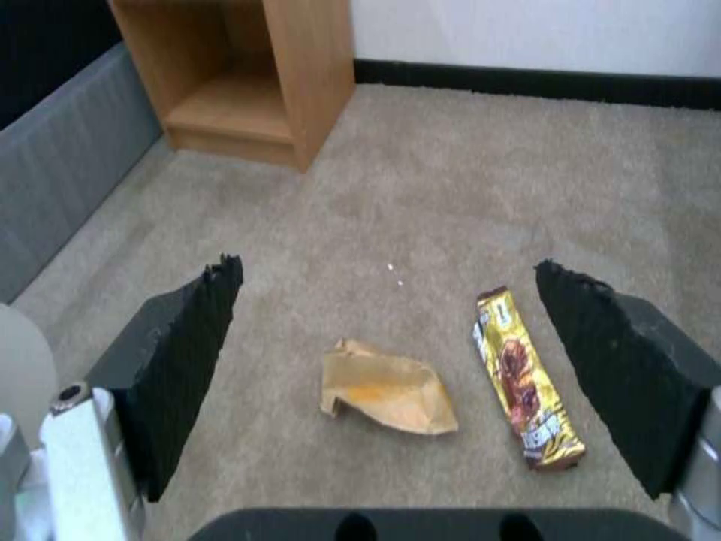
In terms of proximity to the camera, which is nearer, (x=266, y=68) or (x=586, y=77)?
(x=586, y=77)

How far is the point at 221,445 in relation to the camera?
0.502m

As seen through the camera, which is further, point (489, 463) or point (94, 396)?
point (489, 463)

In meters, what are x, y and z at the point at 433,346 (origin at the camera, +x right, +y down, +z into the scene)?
(0.107, 0.083, 0.548)

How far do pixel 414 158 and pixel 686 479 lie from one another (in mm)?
759

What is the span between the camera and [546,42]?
2.632 feet

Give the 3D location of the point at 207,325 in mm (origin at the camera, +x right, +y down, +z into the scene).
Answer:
(-43, 11, 100)

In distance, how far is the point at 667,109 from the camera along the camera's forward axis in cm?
78.5

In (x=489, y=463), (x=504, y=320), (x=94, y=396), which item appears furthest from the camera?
(x=504, y=320)

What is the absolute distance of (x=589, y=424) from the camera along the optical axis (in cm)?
45.4

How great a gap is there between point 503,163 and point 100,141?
90.5 cm

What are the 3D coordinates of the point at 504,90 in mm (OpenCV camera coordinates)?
(346, -333, 892)

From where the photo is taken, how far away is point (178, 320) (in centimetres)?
8.8

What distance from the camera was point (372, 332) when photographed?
0.572 metres

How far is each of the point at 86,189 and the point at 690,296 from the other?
1.153 meters

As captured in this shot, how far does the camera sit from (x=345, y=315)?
59.5cm

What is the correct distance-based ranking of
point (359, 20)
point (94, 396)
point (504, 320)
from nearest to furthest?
point (94, 396), point (504, 320), point (359, 20)

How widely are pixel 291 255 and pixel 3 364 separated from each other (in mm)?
411

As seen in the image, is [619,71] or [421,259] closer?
[421,259]

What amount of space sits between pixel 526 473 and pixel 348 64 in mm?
814

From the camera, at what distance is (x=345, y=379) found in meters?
0.480

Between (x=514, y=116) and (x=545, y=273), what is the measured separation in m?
0.827

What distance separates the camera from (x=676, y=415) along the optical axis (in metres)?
0.076
